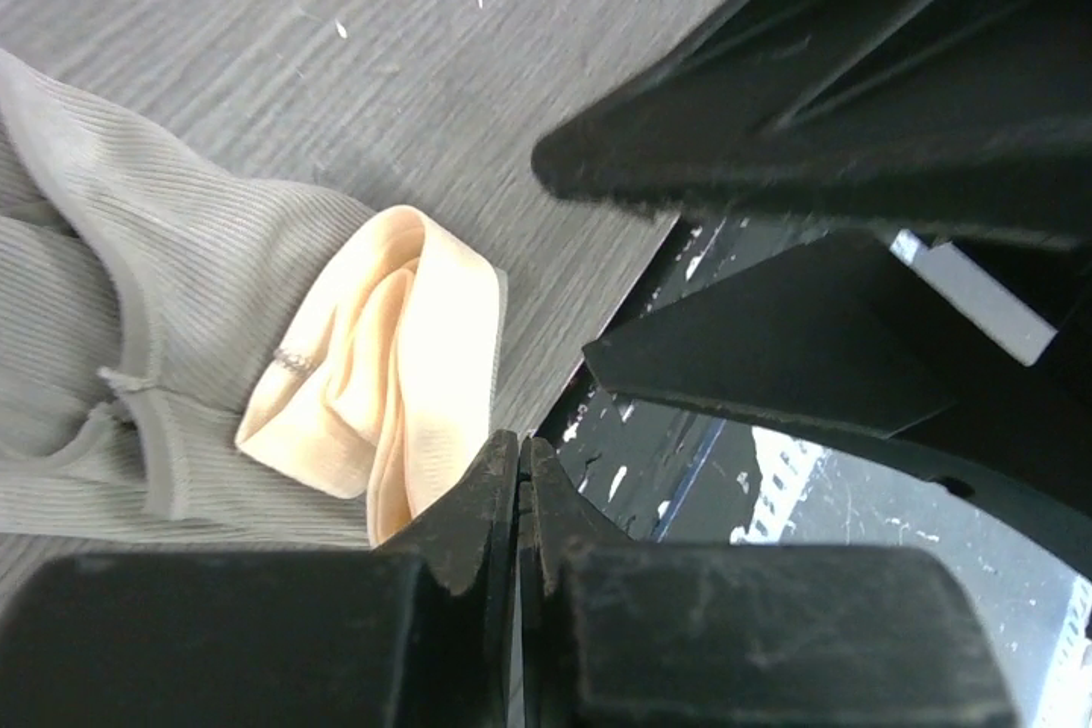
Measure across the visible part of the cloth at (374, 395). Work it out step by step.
True size ~ 7.4 cm
Endpoints: (311, 485), (477, 253)
Apparent size = sqrt((477 - 311)**2 + (485 - 253)**2) = 285 px
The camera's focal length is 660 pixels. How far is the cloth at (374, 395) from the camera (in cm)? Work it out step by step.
Distance = focal length * true size / apparent size = 660 * 7.4 / 285 = 17.1 cm
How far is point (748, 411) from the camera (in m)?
0.139
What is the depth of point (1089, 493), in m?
0.116
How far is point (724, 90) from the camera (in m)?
0.097
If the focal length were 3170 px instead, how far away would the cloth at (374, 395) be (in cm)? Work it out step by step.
Distance = focal length * true size / apparent size = 3170 * 7.4 / 285 = 82.3 cm
